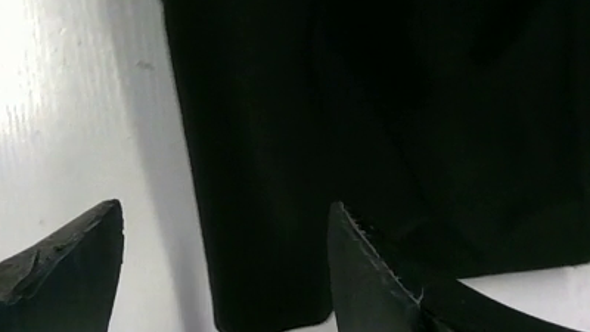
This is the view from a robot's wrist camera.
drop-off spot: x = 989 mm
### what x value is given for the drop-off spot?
the drop-off spot's x value is 989 mm.

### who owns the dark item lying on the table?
can't tell from the photo

### If the gripper moves 7 centimetres in the direction it points, is it still short of the spot at (393, 14), or not?
Yes

### The spot at (393, 14): left or right of the hand?
Right

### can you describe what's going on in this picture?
a large black piece of fabric is lying on a pale, shiny surface. two dark gripper fingers with worn edges reach in from the bottom, one on the left and one nearer the middle. light is reflecting off the surface at the upper left.

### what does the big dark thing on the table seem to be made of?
some kind of fabric

